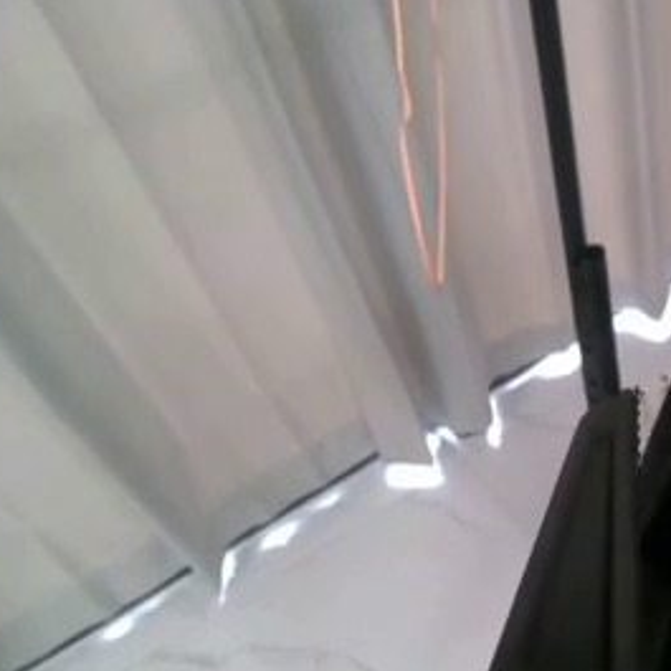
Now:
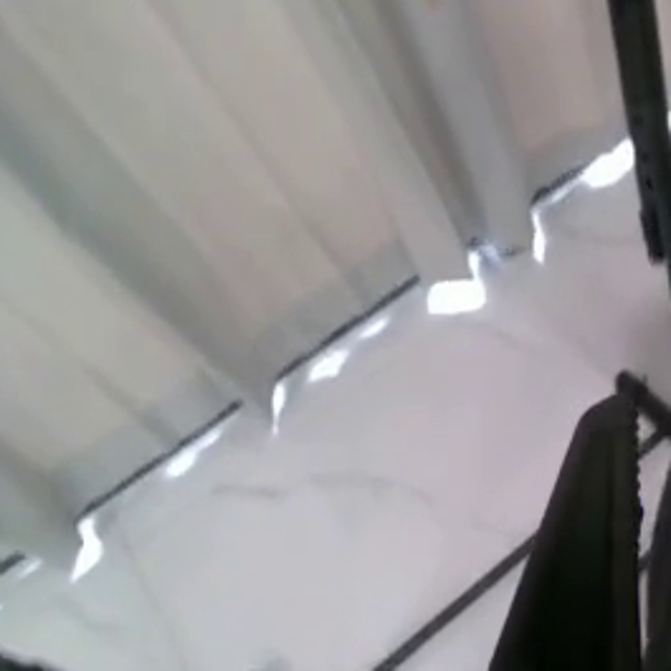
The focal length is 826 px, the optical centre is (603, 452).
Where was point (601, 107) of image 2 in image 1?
[557, 310]
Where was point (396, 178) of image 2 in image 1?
[363, 366]
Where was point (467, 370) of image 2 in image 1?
[417, 547]
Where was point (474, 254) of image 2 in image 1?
[432, 435]
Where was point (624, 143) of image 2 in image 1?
[575, 341]
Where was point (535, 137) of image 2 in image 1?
[495, 333]
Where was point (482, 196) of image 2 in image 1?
[443, 382]
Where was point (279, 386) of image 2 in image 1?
[230, 554]
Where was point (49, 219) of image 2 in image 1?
[29, 392]
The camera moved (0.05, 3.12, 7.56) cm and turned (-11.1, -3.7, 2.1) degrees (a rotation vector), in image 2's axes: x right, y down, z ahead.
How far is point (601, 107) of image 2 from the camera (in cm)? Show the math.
Match in image 1: (557, 310)
Lens distortion: small
Without the rotation = (557, 310) rotated by (11.1, 3.7, -2.1) degrees = (601, 139)
Parallax in y = 139 - 107 = 32 px
Pixels from centre = 139 - 452 = -313 px
Depth = (focal length · move down - pixels from centre · move ahead) / parallax = (826 · 3.12 - (-313) · 7.56) / 32 = (2577.12 - (-2366.28)) / 32 = 4943.4 / 32 = 154.5 cm
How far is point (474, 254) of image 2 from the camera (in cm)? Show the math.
Match in image 1: (432, 435)
Lens distortion: small
Without the rotation = (432, 435) rotated by (11.1, 3.7, -2.1) degrees = (480, 279)
Parallax in y = 279 - 254 = 25 px
Pixels from centre = 279 - 452 = -173 px
Depth = (focal length · move down - pixels from centre · move ahead) / parallax = (826 · 3.12 - (-173) · 7.56) / 25 = (2577.12 - (-1307.88)) / 25 = 3885 / 25 = 155.4 cm
